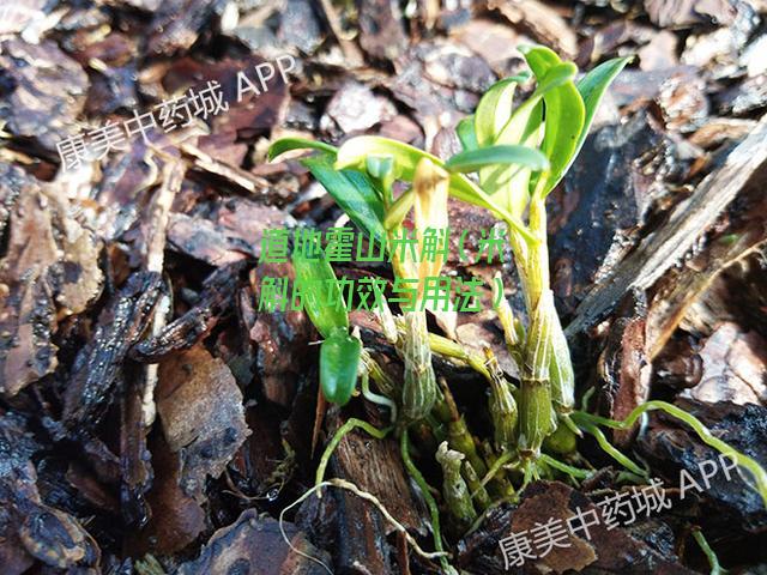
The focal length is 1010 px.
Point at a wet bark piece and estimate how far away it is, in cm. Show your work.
Pixel: (605, 204)
Opposite edges: (560, 300), (648, 117)
Size in pixels = √((648 − 560)² + (300 − 117)²) = 203 px
Real size ≈ 3.4 cm
Distance from the camera = focal length × real size ÷ size in pixels = 1010 × 3.4 ÷ 203 = 16.9 cm
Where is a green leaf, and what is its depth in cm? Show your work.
Pixel: (409, 164)
Opposite edges: (346, 140), (533, 238)
Size in pixels = √((533 − 346)² + (238 − 140)²) = 211 px
Real size ≈ 2.6 cm
Distance from the camera = focal length × real size ÷ size in pixels = 1010 × 2.6 ÷ 211 = 12.4 cm
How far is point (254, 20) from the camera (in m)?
0.219
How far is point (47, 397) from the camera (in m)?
0.158
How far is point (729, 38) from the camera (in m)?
0.210
